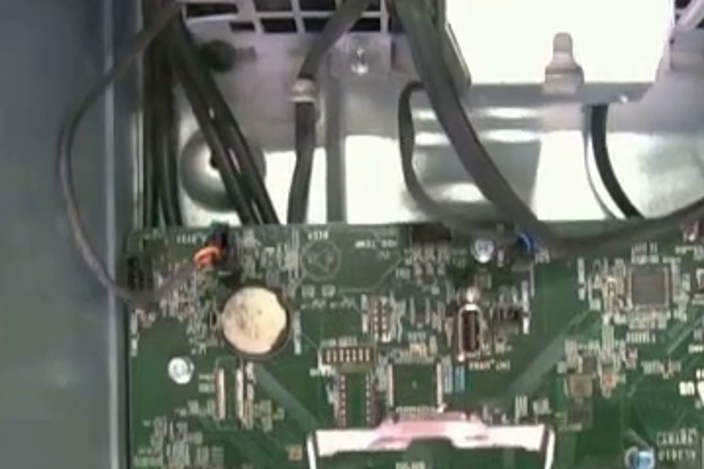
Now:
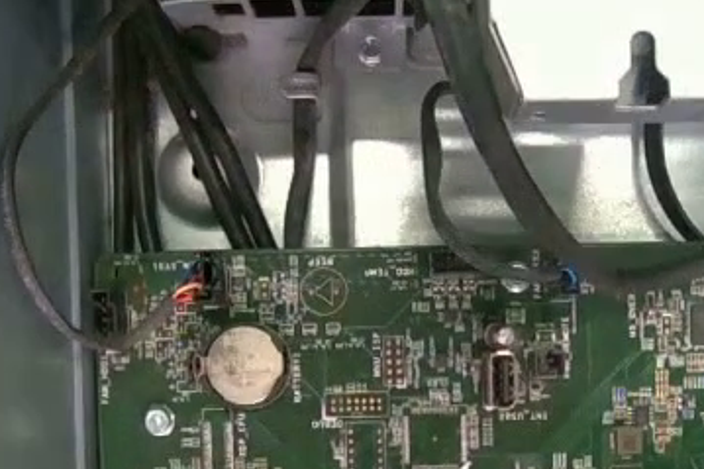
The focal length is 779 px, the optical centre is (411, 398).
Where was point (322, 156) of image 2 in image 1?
[320, 149]
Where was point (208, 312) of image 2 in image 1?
[223, 278]
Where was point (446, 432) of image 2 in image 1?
[423, 379]
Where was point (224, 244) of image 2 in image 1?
[236, 222]
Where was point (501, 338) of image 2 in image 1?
[468, 296]
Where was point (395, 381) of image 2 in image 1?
[380, 335]
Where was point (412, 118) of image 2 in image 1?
[393, 114]
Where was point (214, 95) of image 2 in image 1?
[229, 98]
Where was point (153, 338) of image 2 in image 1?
[176, 299]
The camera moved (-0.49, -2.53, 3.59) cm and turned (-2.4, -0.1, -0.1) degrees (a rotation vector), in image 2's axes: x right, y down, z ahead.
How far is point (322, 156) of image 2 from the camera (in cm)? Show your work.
In image 1: (320, 149)
Lens distortion: small
With the camera's turn undone = (320, 149) rotated by (2.4, 0.1, 0.1) degrees = (321, 112)
Parallax in y = 112 - 156 = -44 px
Pixels from centre = 112 - 398 = -286 px
Depth = (focal length * move down - pixels from centre * move ahead) / parallax = (779 * (-2.53) - (-286) * 3.59) / (-44) = (-1970.87 - (-1026.74)) / (-44) = -944.13 / (-44) = 21.5 cm
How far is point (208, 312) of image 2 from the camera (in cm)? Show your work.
In image 1: (223, 278)
Lens distortion: small
With the camera's turn undone = (223, 278) rotated by (2.4, 0.1, 0.1) degrees = (223, 244)
Parallax in y = 244 - 312 = -68 px
Pixels from centre = 244 - 398 = -154 px
Depth = (focal length * move down - pixels from centre * move ahead) / parallax = (779 * (-2.53) - (-154) * 3.59) / (-68) = (-1970.87 - (-552.86)) / (-68) = -1418.01 / (-68) = 20.9 cm
